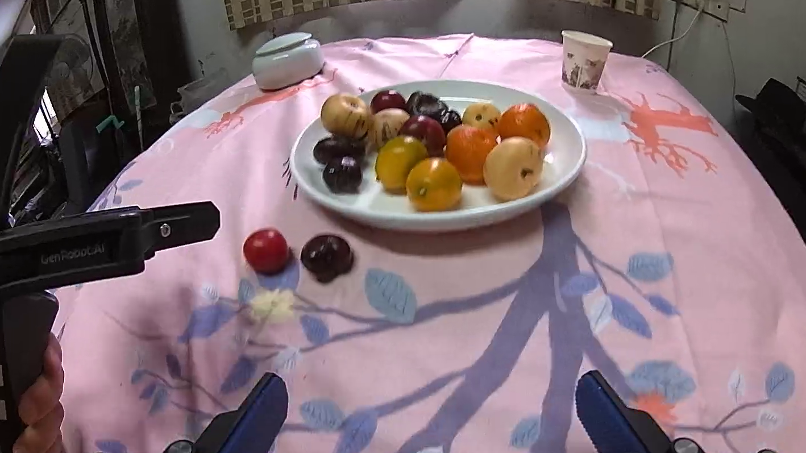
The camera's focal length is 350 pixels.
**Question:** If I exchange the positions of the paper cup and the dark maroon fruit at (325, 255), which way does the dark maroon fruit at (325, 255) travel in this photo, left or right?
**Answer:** right

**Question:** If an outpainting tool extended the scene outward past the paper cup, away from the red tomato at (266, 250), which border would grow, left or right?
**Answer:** right

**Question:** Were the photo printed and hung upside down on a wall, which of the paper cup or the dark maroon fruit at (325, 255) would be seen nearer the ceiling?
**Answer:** the dark maroon fruit

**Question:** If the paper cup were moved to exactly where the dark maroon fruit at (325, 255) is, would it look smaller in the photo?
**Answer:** no

